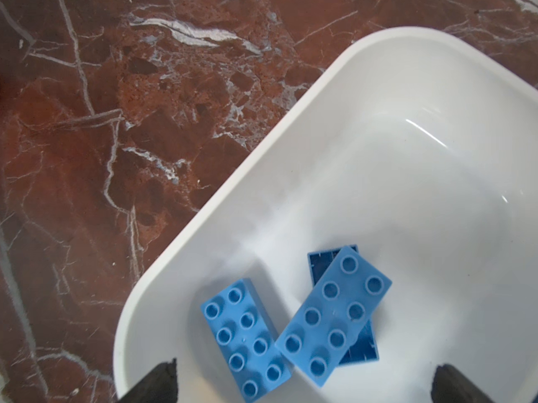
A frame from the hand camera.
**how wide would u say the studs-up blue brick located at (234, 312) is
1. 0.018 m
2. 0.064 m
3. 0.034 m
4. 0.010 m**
3

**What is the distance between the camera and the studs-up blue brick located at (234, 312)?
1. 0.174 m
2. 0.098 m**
1

